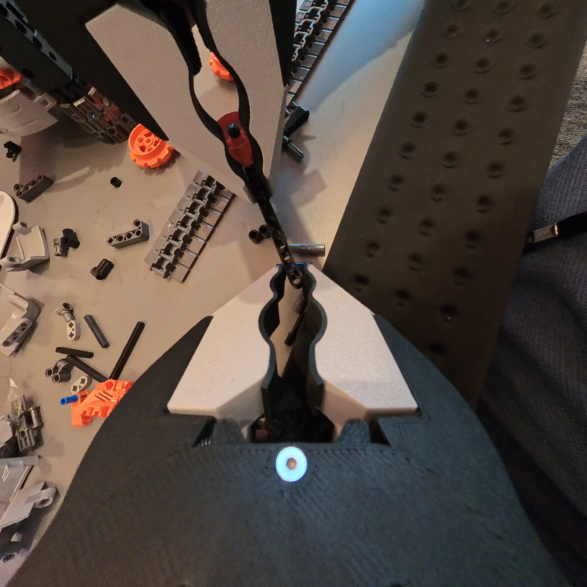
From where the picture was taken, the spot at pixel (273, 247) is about 18 cm away.
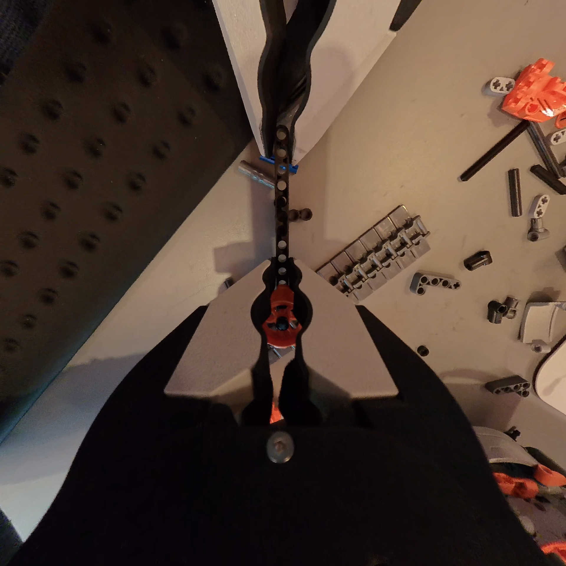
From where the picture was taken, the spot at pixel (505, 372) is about 20 cm away.
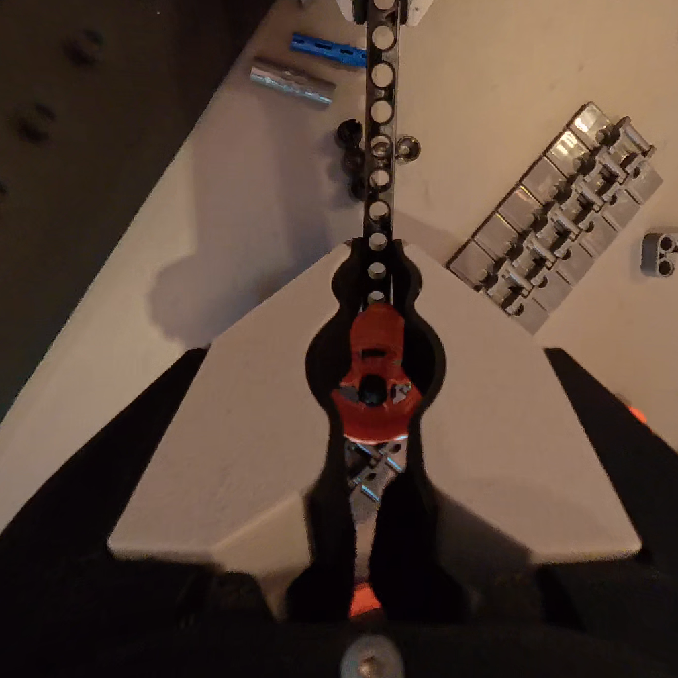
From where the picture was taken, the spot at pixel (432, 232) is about 17 cm away.
